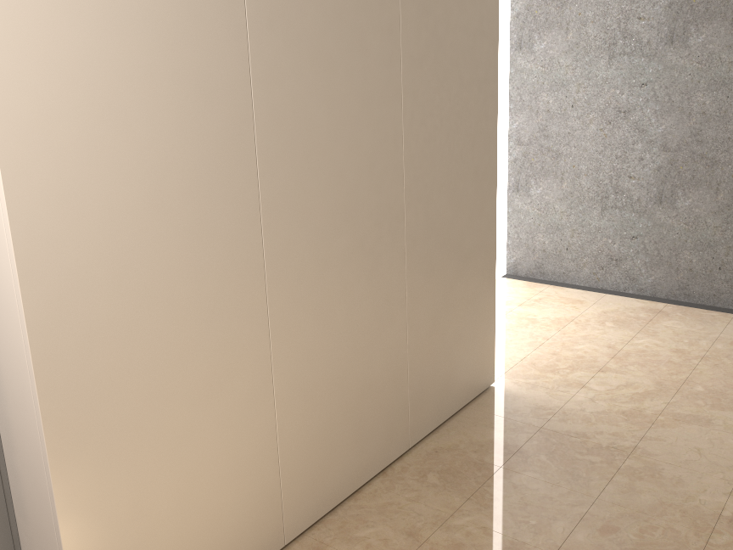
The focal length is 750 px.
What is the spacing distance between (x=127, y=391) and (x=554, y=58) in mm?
4051

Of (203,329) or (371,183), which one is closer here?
(203,329)

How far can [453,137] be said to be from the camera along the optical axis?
3.20m

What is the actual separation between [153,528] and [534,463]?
165cm

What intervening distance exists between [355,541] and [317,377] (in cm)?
60

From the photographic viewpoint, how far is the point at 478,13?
3.21m

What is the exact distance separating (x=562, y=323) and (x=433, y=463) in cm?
184

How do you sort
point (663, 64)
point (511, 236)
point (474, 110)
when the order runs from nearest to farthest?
1. point (474, 110)
2. point (663, 64)
3. point (511, 236)

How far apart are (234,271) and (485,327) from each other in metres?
1.77

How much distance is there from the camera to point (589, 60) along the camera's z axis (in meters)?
4.97

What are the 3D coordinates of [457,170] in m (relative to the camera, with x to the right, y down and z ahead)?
(0.39, -0.45, 3.26)

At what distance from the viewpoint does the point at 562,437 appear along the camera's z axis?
3.35 m

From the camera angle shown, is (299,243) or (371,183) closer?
(299,243)

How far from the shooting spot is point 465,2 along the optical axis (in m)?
3.12

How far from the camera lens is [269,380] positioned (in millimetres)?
2460

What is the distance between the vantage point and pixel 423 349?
3246 mm

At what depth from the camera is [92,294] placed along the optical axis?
1.87 m

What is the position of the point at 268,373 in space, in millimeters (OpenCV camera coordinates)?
(-320, 322, 2452)

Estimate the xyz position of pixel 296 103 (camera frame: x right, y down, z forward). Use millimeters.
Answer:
(-222, -545, 2373)

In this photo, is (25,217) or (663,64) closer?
(25,217)

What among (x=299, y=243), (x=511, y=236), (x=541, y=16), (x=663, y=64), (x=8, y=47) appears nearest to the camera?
(x=8, y=47)

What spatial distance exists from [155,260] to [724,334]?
142 inches

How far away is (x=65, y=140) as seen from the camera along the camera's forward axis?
5.73 feet
